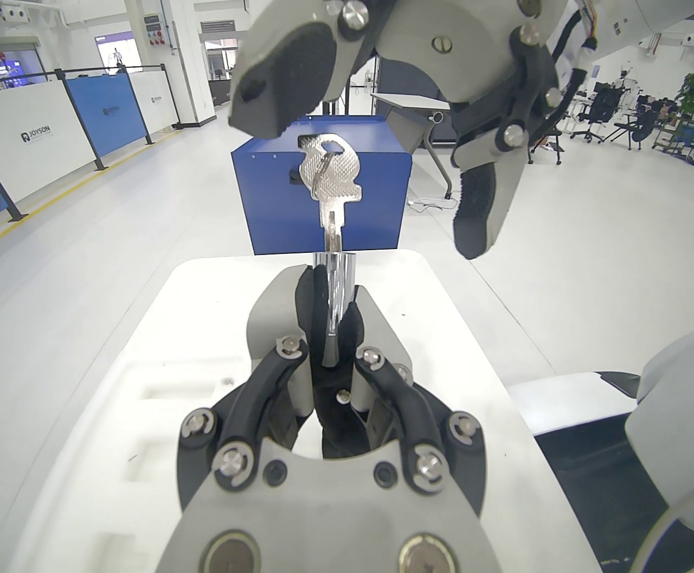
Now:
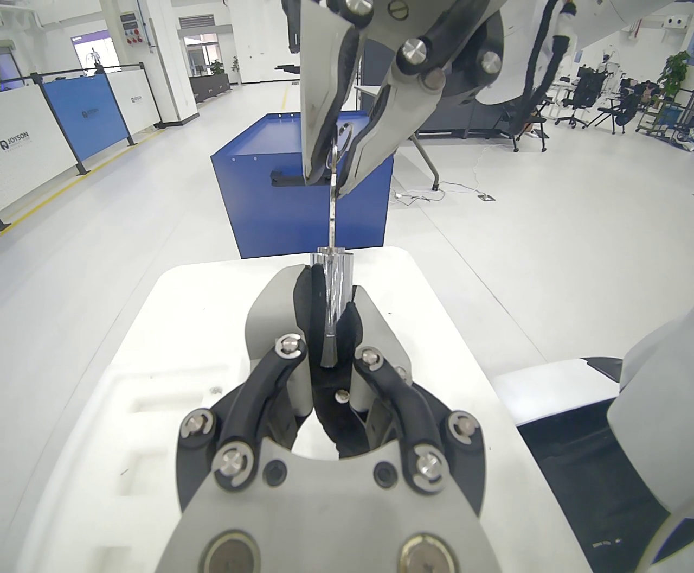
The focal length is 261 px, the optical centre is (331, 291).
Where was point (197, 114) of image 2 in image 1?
[214, 117]
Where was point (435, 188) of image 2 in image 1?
[447, 196]
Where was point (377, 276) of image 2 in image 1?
[390, 279]
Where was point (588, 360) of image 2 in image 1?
[601, 374]
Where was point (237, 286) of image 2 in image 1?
[250, 282]
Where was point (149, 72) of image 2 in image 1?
[170, 73]
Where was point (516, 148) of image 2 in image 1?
[530, 161]
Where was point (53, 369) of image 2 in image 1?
[62, 358]
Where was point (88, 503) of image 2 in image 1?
[93, 488]
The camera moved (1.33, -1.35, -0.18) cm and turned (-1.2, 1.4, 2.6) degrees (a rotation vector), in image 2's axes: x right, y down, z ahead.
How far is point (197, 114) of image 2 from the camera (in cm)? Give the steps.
Match in image 1: (214, 117)
Lens distortion: too large to triangulate
Estimated depth: about 555.1 cm
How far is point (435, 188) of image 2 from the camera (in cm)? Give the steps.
Match in image 1: (447, 196)
Lens distortion: small
Corrected for the turn = (447, 196) rotated by (1.2, -1.4, -2.6) degrees = (436, 186)
Parallax in y = 186 - 188 = -2 px, too small to triangulate
Estimated depth: about 242.9 cm
